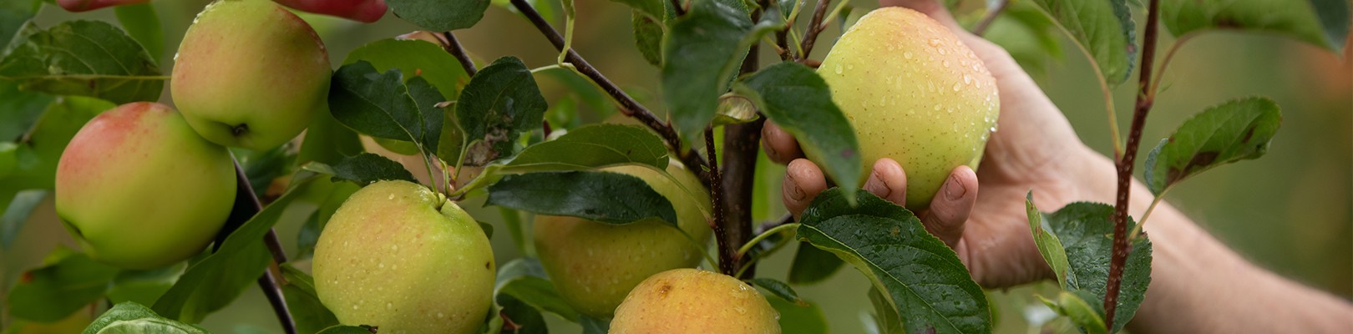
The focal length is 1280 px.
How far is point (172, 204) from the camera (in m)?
0.541
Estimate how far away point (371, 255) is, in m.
0.469
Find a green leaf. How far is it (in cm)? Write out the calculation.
Location: (584, 196)
Opposite edges: (489, 188), (671, 204)
Span in the image = sqrt((671 - 489)^2 + (204 - 188)^2) = 183 px
True span ≈ 7.3 cm
Distance = focal length * true span / span in the image = 1280 * 7.3 / 183 = 51.1 cm
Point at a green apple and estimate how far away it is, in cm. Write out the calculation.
Location: (144, 187)
Opposite edges: (56, 179), (235, 196)
Span in the image = sqrt((235 - 56)^2 + (196 - 179)^2) = 180 px
True span ≈ 7.6 cm
Distance = focal length * true span / span in the image = 1280 * 7.6 / 180 = 54.0 cm
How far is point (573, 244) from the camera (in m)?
0.532
